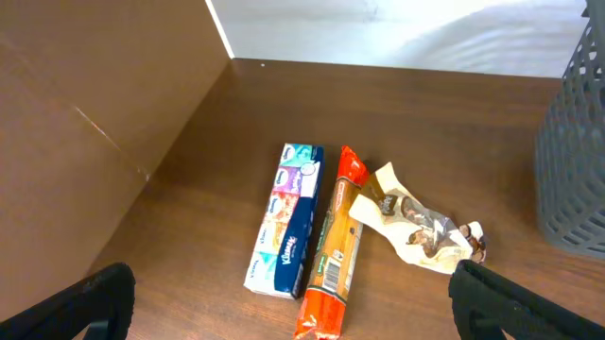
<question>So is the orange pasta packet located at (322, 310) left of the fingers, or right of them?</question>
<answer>right</answer>
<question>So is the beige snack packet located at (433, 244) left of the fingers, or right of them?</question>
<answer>right</answer>
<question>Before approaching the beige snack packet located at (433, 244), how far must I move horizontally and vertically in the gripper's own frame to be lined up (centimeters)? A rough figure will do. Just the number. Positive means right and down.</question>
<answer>19, 23</answer>
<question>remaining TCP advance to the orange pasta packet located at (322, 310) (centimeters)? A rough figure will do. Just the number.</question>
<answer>21</answer>
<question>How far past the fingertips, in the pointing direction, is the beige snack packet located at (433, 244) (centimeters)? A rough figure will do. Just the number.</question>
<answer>29</answer>
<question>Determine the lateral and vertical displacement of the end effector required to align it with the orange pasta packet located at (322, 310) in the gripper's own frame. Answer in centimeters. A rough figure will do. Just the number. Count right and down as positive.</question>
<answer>3, 27</answer>
